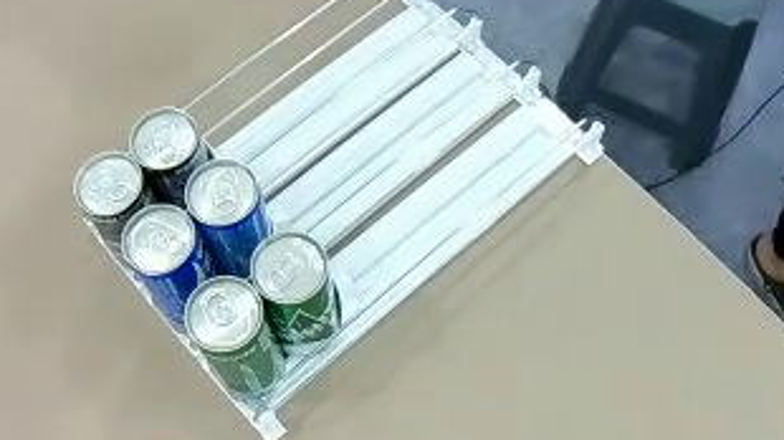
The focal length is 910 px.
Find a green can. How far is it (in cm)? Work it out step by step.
Position in the image: (292, 276)
Opposite edges: (265, 299), (330, 280)
Span in the image = sqrt((330 - 265)^2 + (299 - 280)^2) = 68 px
Real span: about 4.5 cm
Depth = focal length * real span / span in the image = 910 * 4.5 / 68 = 60.2 cm
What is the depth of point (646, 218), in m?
0.770
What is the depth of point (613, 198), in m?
0.777
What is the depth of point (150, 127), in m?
0.652
